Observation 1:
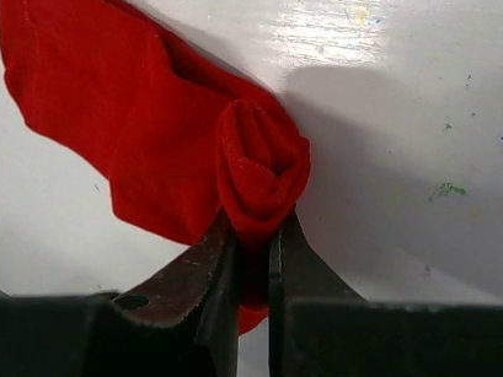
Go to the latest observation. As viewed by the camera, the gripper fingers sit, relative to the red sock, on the right.
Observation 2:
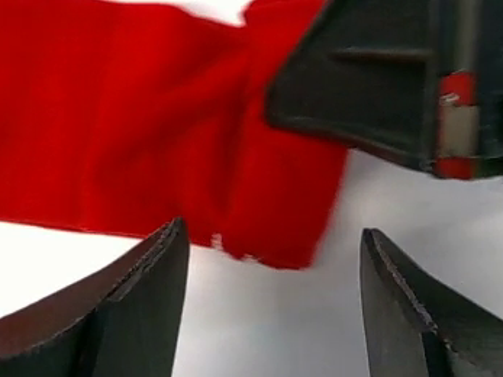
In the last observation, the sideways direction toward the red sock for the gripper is left.
